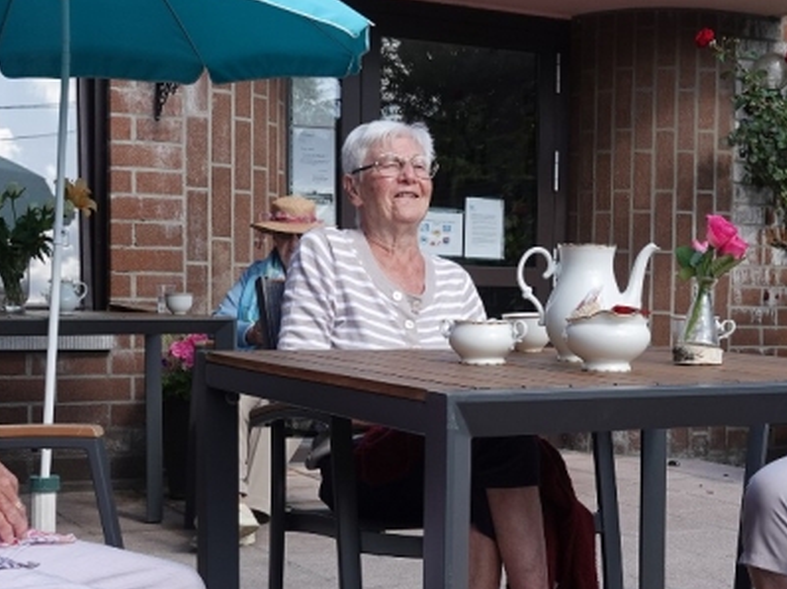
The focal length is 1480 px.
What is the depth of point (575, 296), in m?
2.566
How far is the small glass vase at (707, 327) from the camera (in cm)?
273.2
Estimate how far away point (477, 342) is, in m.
2.400
